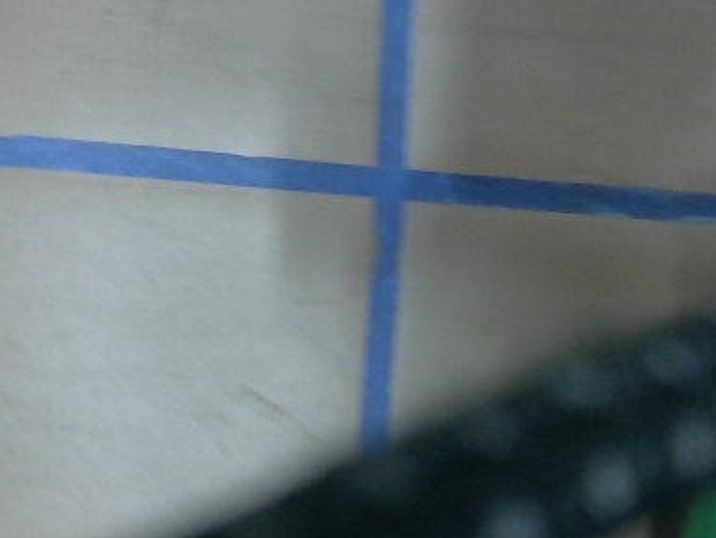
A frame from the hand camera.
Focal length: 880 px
<question>If I'm looking through this camera, how far away is the surface at 172,74?
a. 13.4 centimeters
b. 27.6 centimeters</question>
<answer>b.</answer>
<question>Distance of the surface at 422,233 from the lens?
a. 14.4 centimeters
b. 3.7 centimeters
c. 28.5 centimeters
d. 7.3 centimeters</question>
<answer>c.</answer>
<question>Tell me how far into the scene the surface at 671,250 sits, measured from the camera.
a. 28.6 centimeters
b. 116.1 centimeters
c. 57.6 centimeters
d. 14.2 centimeters</question>
<answer>a.</answer>
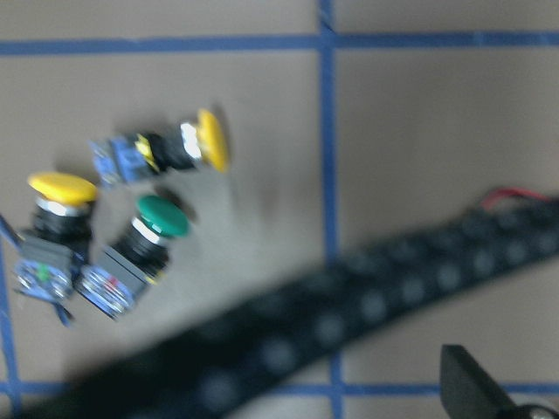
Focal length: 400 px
<question>If I'm looking through this camera, how far away is the surface at 440,142?
a. 27.5 centimeters
b. 49.6 centimeters</question>
<answer>a.</answer>
<question>Distance of the surface at 453,161 from the lens?
a. 27.6 centimeters
b. 44.0 centimeters
c. 111.7 centimeters
d. 70.1 centimeters</question>
<answer>a.</answer>
<question>Tell me how far into the scene the surface at 433,312 sits, measured from the camera.
a. 20.4 centimeters
b. 29.1 centimeters
c. 14.2 centimeters</question>
<answer>b.</answer>
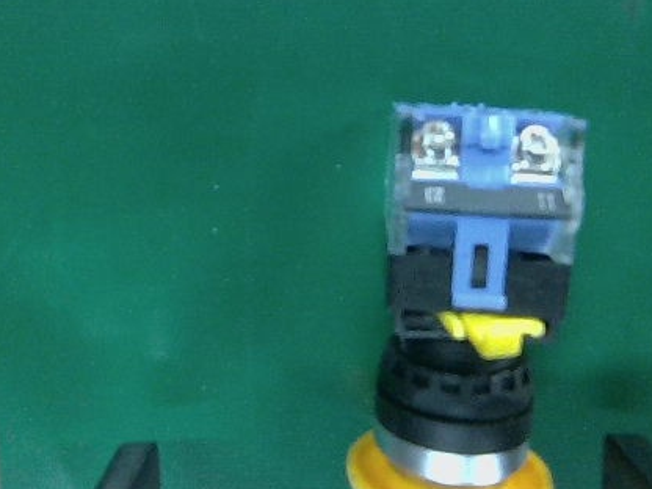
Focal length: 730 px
<question>If I'm looking through this camera, how far away is the surface at 557,445?
a. 24.6 centimeters
b. 15.7 centimeters
c. 38.5 centimeters</question>
<answer>b.</answer>
<question>Distance of the surface at 546,456 from the lens?
a. 8.9 centimeters
b. 15.7 centimeters</question>
<answer>b.</answer>
<question>Tell me how far into the scene the surface at 134,140 sits, measured from the camera.
a. 6.4 centimeters
b. 1.3 centimeters
c. 2.9 centimeters
d. 14.0 centimeters</question>
<answer>d.</answer>
